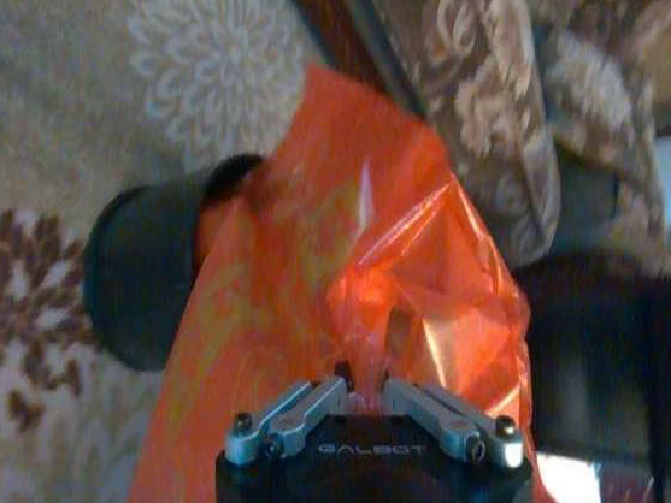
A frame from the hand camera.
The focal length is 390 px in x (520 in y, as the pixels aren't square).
<question>How far from the camera would you say the black trash bin at pixel column 143, row 264 is, in centimeters? Number only.</question>
<answer>48.5</answer>
<question>Taking depth into account, what's the distance between point column 542, row 21 and the black trash bin at pixel column 143, row 264, in centimeters? Number only.</question>
<answer>136.7</answer>
<question>Which has the larger depth value, point column 654, row 389 or point column 578, row 216?</question>
<answer>point column 578, row 216</answer>
<question>Camera distance of point column 286, row 21, in centimeters? Number only.</question>
<answer>92.2</answer>
<question>Given point column 374, row 42 and point column 519, row 231, return the one farther from the camera.</question>
<answer>point column 519, row 231</answer>
<question>What distance separates point column 546, row 17 from the camera, in centimeters? Number only.</question>
<answer>128.5</answer>
<question>Give me the depth of point column 542, row 21. I need it in centimeters. Number only.</question>
<answer>129.1</answer>
